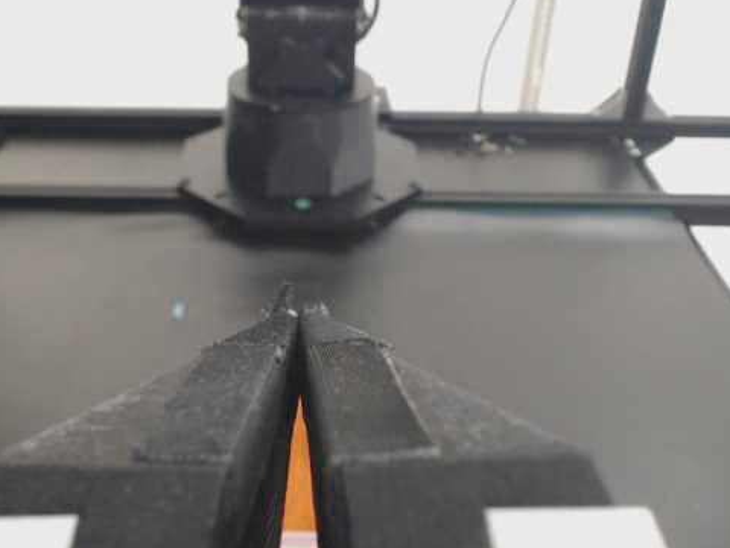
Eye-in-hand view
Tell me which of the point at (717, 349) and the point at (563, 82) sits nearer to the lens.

point at (717, 349)

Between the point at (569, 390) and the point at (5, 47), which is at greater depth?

point at (5, 47)

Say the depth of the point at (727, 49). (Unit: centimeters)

109.7

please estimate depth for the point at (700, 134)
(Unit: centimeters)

99.6

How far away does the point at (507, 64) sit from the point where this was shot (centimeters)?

113.5

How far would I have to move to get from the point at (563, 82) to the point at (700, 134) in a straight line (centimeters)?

20.4

